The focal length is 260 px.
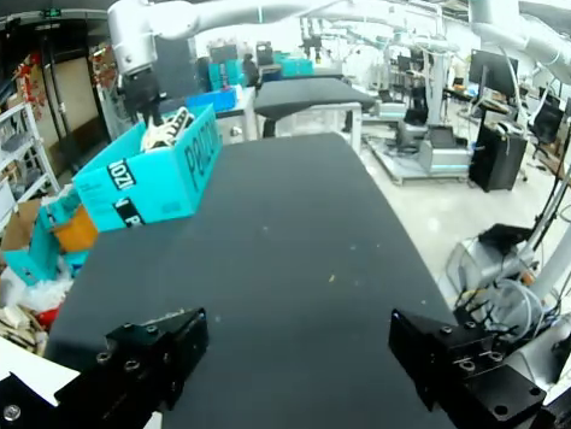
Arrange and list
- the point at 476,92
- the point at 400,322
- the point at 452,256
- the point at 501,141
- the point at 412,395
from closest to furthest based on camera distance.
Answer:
the point at 400,322, the point at 412,395, the point at 452,256, the point at 501,141, the point at 476,92

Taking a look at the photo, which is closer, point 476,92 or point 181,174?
point 181,174

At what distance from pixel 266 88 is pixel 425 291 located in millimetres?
1978

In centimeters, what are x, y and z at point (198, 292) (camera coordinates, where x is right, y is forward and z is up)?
(-13.4, 36.1, -11.7)

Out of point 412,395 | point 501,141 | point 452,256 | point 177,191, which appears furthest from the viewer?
point 501,141

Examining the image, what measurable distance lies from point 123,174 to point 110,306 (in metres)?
0.259

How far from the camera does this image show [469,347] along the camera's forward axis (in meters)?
0.057

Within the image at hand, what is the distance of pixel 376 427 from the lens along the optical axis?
18.4 cm

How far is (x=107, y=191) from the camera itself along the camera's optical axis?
457 millimetres

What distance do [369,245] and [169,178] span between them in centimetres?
39.0

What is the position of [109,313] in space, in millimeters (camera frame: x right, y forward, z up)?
(-301, 330, -162)

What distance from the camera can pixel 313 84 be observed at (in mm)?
1840

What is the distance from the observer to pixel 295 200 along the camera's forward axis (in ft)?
1.733

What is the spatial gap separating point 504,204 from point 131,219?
2382 mm

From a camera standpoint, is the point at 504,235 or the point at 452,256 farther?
the point at 452,256

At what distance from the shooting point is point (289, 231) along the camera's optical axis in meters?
0.451

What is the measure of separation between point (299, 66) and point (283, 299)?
2.855 m

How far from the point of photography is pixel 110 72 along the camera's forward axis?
2498 mm

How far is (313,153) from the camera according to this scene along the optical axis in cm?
71.3

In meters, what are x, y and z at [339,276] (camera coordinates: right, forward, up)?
(0.078, 0.360, -0.091)

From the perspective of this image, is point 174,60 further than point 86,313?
Yes

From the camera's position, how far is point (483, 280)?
784mm

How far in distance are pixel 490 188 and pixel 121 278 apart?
8.043 feet
